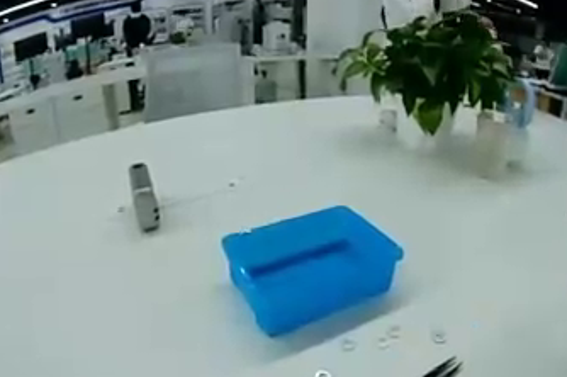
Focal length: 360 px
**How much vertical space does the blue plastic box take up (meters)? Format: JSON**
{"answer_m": 0.052}

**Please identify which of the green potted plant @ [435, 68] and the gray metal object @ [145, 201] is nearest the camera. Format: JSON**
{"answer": "gray metal object"}

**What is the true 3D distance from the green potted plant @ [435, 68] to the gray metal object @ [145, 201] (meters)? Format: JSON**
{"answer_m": 0.568}

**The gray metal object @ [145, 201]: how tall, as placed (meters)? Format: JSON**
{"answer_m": 0.072}

